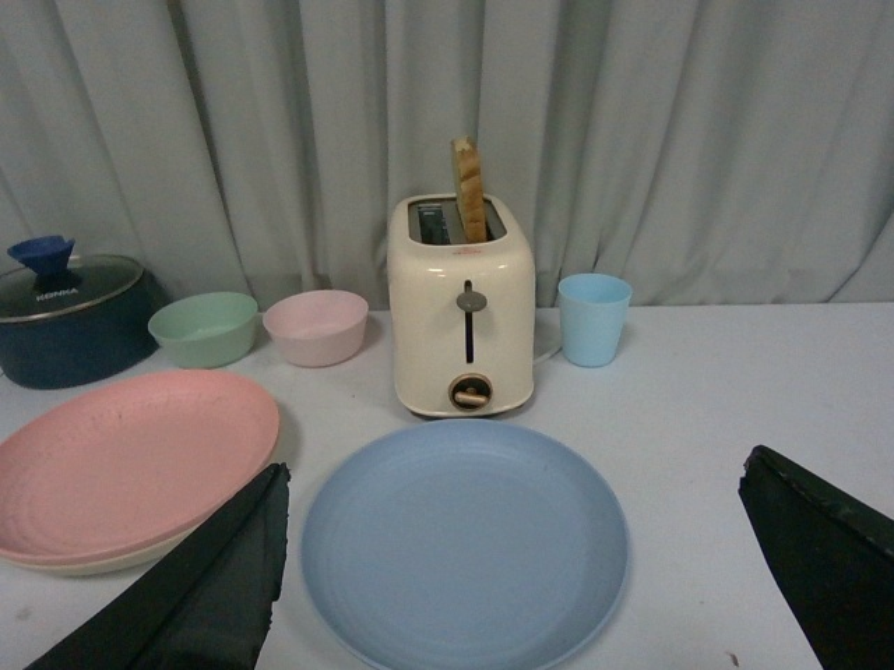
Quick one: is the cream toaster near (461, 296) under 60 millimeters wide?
Nope.
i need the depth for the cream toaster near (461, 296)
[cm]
44 centimeters.
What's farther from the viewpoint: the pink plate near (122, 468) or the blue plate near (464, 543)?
The pink plate.
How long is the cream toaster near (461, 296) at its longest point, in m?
0.18 meters.
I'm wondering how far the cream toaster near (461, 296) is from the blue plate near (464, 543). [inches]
7 inches.
